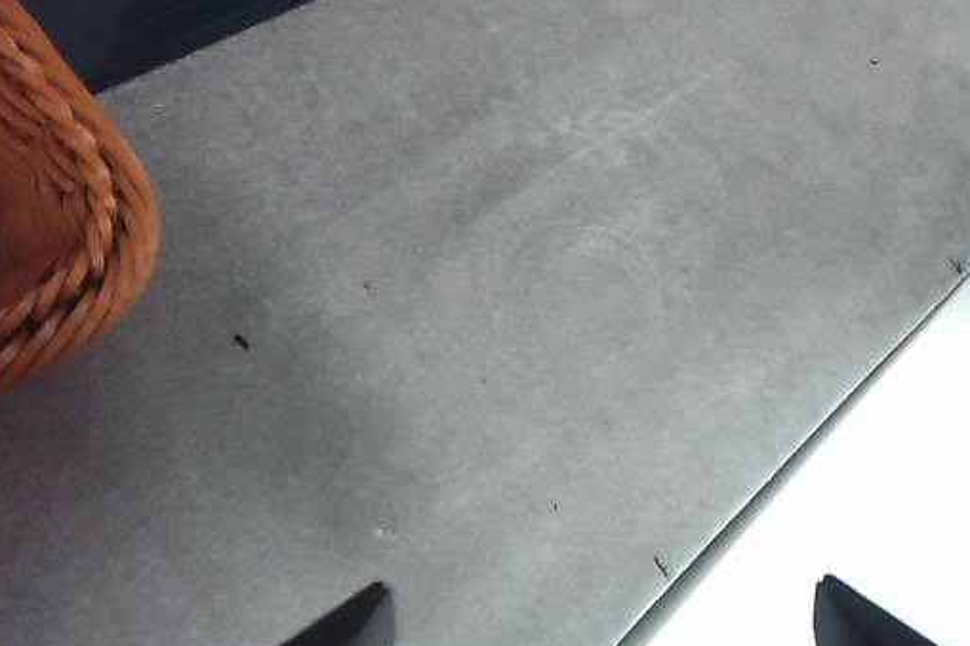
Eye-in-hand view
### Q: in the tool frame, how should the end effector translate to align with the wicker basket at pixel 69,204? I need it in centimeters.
12.7 centimetres left; 4.2 centimetres up

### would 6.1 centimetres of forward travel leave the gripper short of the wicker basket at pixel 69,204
yep

